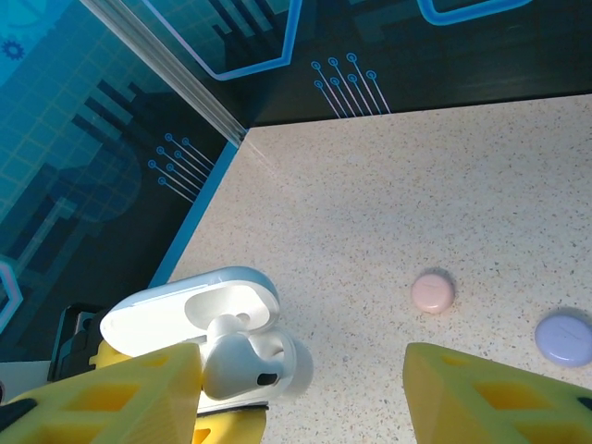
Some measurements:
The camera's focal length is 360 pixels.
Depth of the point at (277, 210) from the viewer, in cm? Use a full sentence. The point at (277, 210) appears at a camera distance of 68.8 cm.
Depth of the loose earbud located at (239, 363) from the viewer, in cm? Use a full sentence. The loose earbud located at (239, 363) appears at a camera distance of 10.1 cm.
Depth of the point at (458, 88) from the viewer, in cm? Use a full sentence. The point at (458, 88) appears at a camera distance of 54.3 cm.
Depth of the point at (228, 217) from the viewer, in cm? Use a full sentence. The point at (228, 217) appears at a camera distance of 76.3 cm.
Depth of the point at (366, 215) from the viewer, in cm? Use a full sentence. The point at (366, 215) appears at a camera distance of 56.5 cm.
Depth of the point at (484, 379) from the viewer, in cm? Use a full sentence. The point at (484, 379) appears at a camera distance of 7.0 cm.
